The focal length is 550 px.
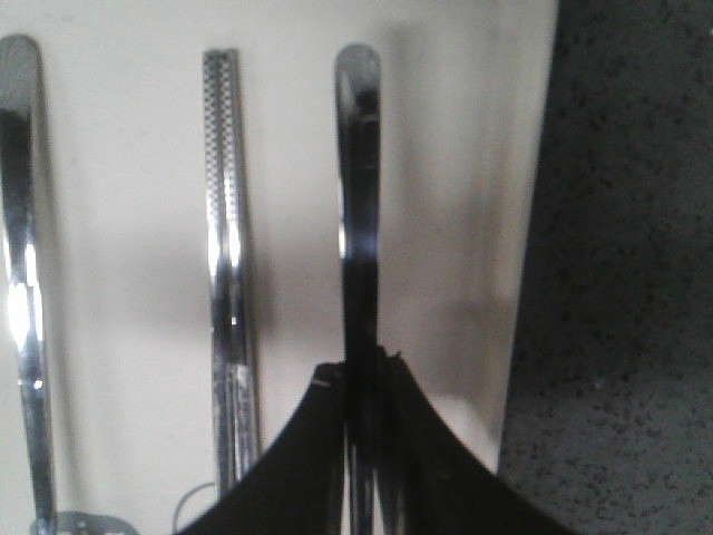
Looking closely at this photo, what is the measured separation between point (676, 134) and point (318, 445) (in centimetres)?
11.1

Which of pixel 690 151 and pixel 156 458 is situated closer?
pixel 690 151

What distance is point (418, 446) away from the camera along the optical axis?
80 millimetres

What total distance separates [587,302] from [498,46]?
6.7 cm

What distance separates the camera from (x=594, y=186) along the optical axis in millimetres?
134

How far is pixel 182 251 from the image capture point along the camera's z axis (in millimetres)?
138

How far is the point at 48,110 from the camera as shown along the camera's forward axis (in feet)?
0.426

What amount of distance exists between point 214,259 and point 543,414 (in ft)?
0.318

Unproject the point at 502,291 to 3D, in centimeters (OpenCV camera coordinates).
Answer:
(3.7, 0.9, 13.7)

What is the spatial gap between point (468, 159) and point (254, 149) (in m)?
0.051

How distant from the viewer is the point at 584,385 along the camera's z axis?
14.7 cm

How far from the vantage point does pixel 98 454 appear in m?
0.154

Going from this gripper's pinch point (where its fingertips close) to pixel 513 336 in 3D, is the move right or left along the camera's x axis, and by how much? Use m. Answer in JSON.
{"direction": "right", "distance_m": 0.039}

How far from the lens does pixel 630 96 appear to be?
0.423ft

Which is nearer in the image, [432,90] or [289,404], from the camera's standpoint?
[432,90]

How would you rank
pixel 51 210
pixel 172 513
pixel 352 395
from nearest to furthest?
pixel 352 395
pixel 51 210
pixel 172 513

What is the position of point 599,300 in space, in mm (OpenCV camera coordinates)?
(63, 12, 141)

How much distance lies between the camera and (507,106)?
0.408 ft

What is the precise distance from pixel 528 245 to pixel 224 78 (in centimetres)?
8.4

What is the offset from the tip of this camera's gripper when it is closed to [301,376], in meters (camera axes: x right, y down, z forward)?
(-0.017, 0.001, 0.031)

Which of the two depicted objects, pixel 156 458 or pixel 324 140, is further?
pixel 156 458

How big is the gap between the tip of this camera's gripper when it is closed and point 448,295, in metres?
0.038

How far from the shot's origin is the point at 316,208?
0.443 ft

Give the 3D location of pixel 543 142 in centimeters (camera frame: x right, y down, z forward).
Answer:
(4.5, -2.7, 13.2)

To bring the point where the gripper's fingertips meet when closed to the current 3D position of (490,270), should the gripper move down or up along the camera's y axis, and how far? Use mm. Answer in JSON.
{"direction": "up", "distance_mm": 28}

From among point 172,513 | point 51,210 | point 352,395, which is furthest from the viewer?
point 172,513

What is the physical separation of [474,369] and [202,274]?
0.246 ft
